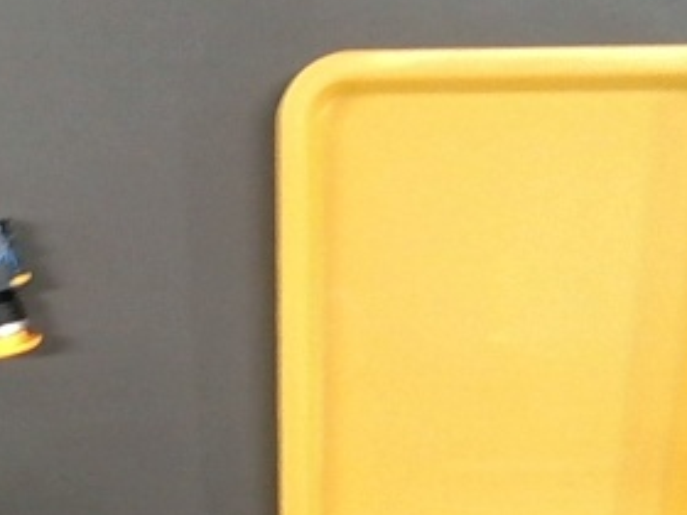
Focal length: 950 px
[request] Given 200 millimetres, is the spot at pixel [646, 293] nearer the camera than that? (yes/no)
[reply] no
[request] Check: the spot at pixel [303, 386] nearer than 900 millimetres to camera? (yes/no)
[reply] yes
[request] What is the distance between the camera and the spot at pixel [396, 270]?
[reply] Looks like 573 millimetres.
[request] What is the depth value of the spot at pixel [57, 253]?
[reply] It's 556 millimetres away.
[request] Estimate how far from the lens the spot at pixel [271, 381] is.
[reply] It's about 581 millimetres away.
